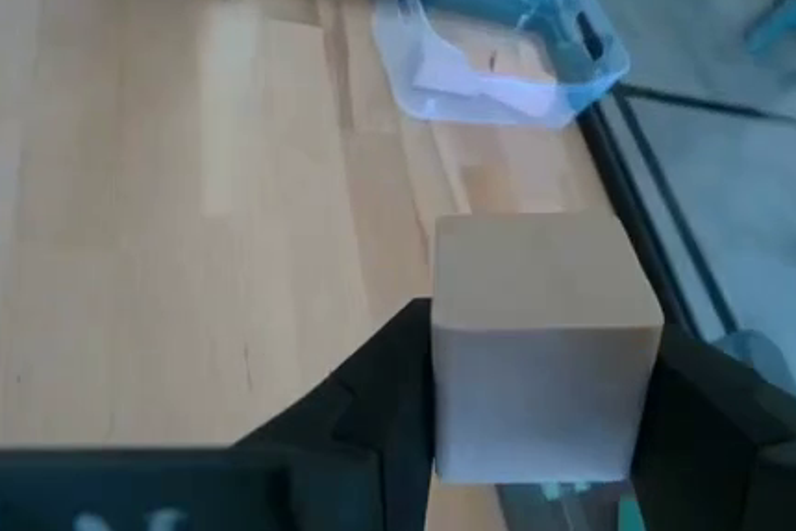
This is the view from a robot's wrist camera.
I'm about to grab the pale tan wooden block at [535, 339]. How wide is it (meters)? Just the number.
0.030
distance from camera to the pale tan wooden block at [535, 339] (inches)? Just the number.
3.0
